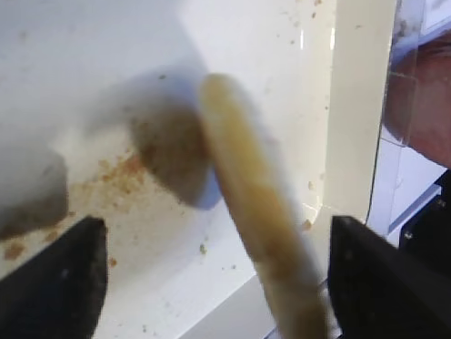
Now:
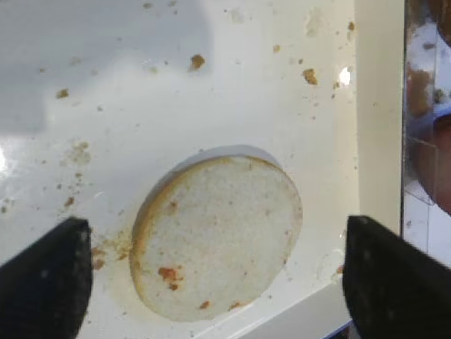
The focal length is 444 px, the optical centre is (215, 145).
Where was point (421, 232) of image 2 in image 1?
[391, 178]
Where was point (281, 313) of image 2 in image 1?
[246, 284]
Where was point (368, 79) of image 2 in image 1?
out of view
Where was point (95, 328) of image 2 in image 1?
out of view
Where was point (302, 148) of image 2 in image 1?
[278, 80]
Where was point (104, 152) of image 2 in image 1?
[23, 73]
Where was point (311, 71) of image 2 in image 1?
out of view
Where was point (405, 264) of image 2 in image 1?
on the gripper
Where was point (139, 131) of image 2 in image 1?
[78, 42]
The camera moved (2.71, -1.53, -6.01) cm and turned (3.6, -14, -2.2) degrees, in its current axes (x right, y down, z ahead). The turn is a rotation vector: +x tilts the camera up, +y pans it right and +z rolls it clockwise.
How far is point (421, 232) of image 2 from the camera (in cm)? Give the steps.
Same point in image 1: (391, 178)
Lens distortion: small
With the camera's turn undone = (391, 178) rotated by (-3.6, 14, 2.2) degrees = (533, 223)
Parallax in x = 533 - 421 = 112 px
Pixels from centre = 533 - 215 = 318 px
Depth = (focal length * move right - pixels from centre * move ahead) / parallax = (444 * 2.71 - 318 * (-6.01)) / 112 = (1203.24 - (-1911.18)) / 112 = 3114.42 / 112 = 27.8 cm
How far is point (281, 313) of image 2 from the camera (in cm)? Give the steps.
Same point in image 1: (246, 284)
Lens distortion: small
With the camera's turn undone = (246, 284) rotated by (-3.6, 14, 2.2) degrees = (355, 326)
Parallax in x = 355 - 281 = 74 px
Pixels from centre = 355 - 215 = 140 px
Depth = (focal length * move right - pixels from centre * move ahead) / parallax = (444 * 2.71 - 140 * (-6.01)) / 74 = (1203.24 - (-841.4)) / 74 = 2044.64 / 74 = 27.6 cm
